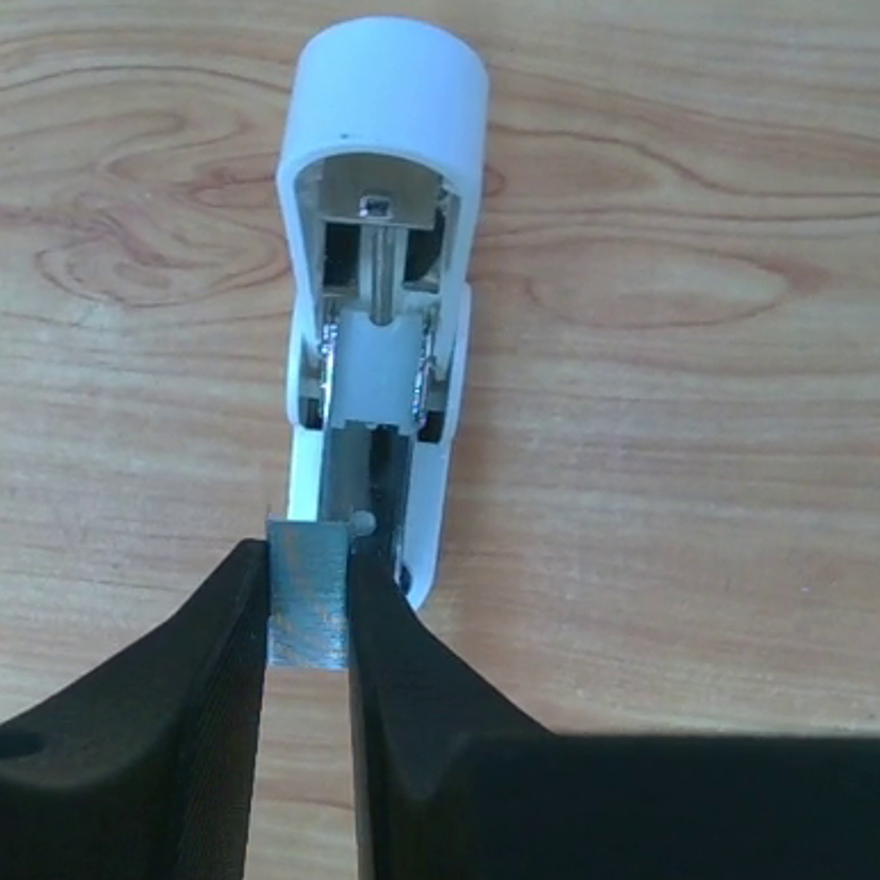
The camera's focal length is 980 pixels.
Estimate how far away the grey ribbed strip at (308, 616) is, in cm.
14.8
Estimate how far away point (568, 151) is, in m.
0.16
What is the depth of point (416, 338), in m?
0.15
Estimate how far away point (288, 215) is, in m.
0.11
